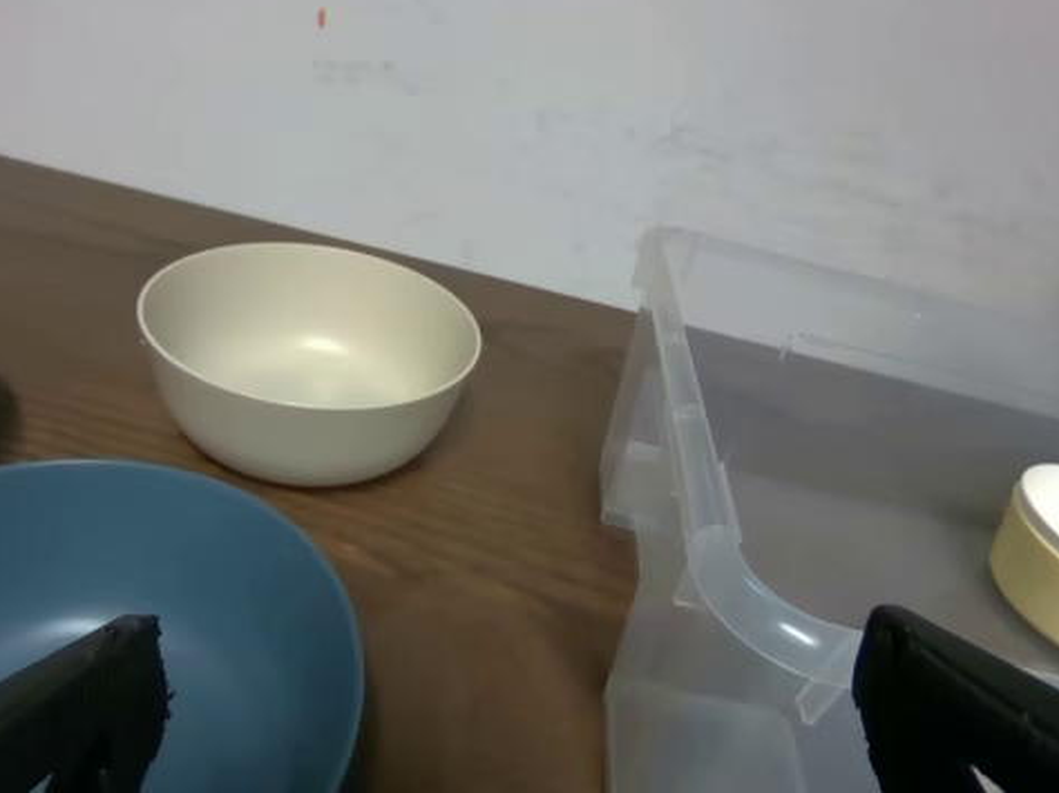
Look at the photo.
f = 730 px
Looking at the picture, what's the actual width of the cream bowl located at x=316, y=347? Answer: 14.9 centimetres.
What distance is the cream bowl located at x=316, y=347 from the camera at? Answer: 43.9 centimetres.
